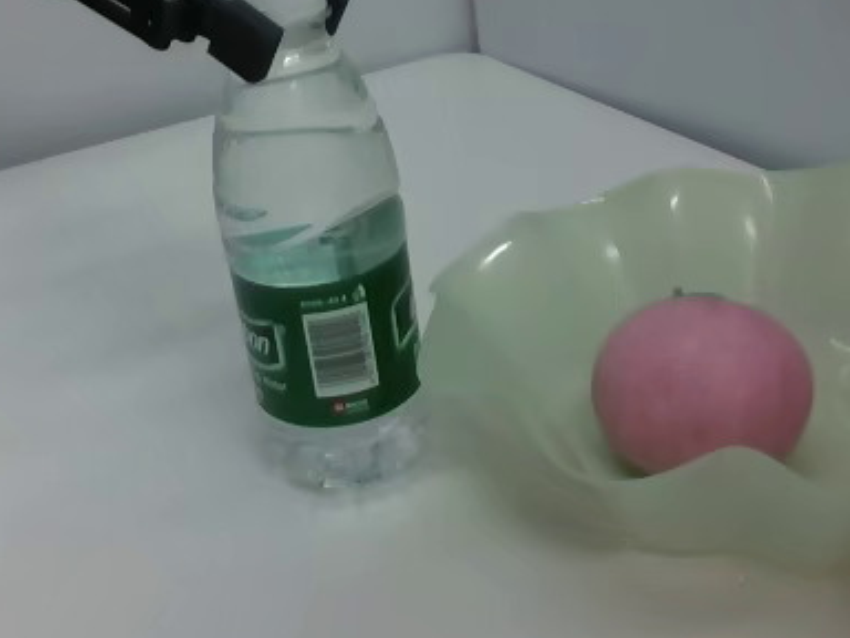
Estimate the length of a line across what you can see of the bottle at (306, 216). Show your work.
Real size ~ 5.7 cm
Opposite edges: (223, 230), (399, 201)
Size in pixels = sqrt((399 - 223)**2 + (230 - 201)**2) = 178 px
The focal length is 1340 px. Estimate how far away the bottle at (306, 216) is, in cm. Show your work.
Distance = focal length * real size / size in pixels = 1340 * 5.7 / 178 = 42.9 cm
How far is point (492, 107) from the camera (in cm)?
80.9
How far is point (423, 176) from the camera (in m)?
0.723
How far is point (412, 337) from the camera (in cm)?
45.2
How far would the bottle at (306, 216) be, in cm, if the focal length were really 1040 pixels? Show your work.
Distance = focal length * real size / size in pixels = 1040 * 5.7 / 178 = 33.3 cm
